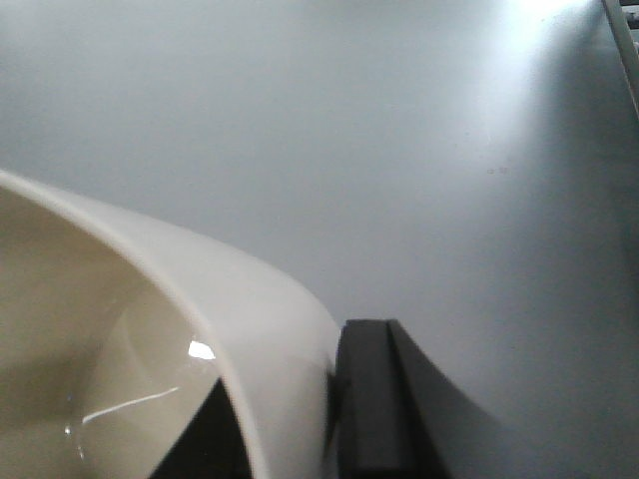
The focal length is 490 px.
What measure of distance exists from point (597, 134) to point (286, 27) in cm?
109.6

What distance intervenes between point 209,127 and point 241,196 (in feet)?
1.020

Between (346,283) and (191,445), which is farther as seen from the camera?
(346,283)

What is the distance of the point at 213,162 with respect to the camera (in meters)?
1.465

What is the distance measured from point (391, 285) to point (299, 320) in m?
1.071

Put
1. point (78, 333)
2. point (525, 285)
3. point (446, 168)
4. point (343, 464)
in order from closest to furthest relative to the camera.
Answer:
1. point (343, 464)
2. point (78, 333)
3. point (525, 285)
4. point (446, 168)

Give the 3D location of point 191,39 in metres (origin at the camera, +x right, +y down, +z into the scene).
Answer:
(-0.481, -0.682, 1.832)

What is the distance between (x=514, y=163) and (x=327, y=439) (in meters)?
1.370

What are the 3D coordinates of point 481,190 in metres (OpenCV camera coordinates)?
(0.418, -0.090, 1.306)

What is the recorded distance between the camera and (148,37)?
1.869m

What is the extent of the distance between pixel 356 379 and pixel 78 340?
0.321ft

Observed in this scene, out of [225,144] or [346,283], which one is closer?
[346,283]

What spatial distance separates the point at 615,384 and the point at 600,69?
0.981m

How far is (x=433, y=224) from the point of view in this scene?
4.134 ft

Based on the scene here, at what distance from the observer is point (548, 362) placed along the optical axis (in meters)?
1.039

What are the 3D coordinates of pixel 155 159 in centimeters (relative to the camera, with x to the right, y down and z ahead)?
(-50.2, -19.7, 149.7)

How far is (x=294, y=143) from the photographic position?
4.842 feet

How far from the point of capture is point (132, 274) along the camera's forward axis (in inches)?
6.01

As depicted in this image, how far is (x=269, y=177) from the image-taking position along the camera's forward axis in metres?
1.409

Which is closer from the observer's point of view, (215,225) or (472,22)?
(215,225)

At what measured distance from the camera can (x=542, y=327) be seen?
1080 mm

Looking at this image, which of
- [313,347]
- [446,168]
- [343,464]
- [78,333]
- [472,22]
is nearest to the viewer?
[343,464]

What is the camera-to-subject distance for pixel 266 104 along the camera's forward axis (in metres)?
1.587
